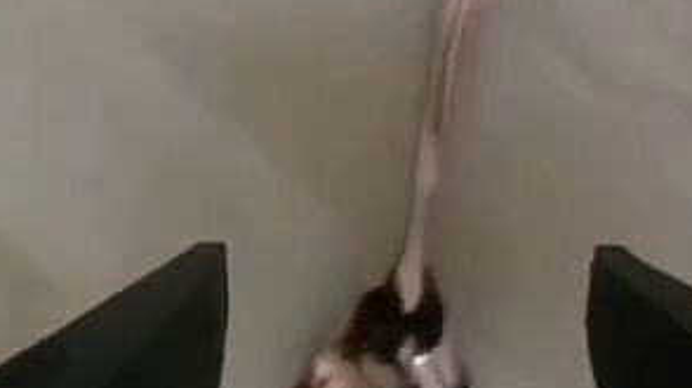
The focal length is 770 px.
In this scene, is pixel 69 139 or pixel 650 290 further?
pixel 69 139

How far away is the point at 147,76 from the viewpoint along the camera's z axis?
14.8cm

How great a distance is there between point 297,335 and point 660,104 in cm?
8.5

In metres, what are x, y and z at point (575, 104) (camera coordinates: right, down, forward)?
(0.044, -0.018, 0.148)

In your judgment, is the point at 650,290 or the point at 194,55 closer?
the point at 650,290

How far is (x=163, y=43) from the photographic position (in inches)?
5.77

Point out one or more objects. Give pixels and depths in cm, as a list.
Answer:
- copper spoon [398,344]: 15.6 cm

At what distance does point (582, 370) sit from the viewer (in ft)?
0.516

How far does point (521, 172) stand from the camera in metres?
0.150

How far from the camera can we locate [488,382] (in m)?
0.158

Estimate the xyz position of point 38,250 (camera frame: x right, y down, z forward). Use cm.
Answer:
(-6.2, 1.1, 15.4)

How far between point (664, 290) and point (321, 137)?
7.6cm

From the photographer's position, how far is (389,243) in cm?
15.3

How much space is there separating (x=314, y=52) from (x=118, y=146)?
0.043 m

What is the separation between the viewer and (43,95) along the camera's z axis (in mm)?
148

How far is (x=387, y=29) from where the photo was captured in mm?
146

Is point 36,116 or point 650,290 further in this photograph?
point 36,116

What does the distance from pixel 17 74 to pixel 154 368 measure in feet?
0.314
